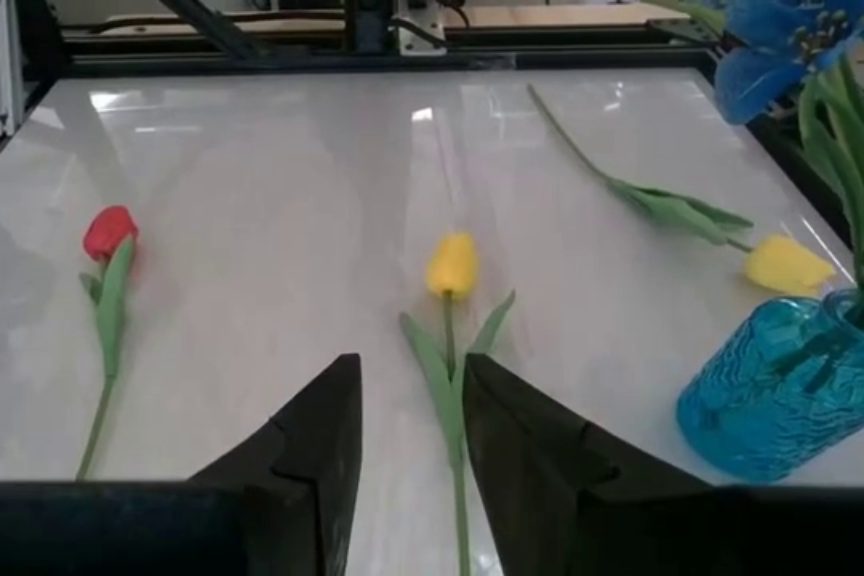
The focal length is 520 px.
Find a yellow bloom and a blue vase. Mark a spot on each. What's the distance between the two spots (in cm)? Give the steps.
Yellow bloom: pixel (786, 269), depth ≈ 33.8 cm
Blue vase: pixel (776, 399), depth ≈ 23.9 cm
Difference in the image plane ≈ 10.8 cm
Depth difference = 33.8 - 23.9 = 9.9 cm
Total distance = √(difference in the image plane² + depth difference²) = √(10.8² + 9.9²) = 14.7 cm
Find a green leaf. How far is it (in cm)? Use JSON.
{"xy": [488, 336], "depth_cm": 32.5}
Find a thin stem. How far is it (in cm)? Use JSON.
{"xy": [111, 378], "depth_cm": 32.8}
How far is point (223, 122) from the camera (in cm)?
52.6
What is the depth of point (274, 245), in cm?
40.5
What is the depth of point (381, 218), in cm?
42.3
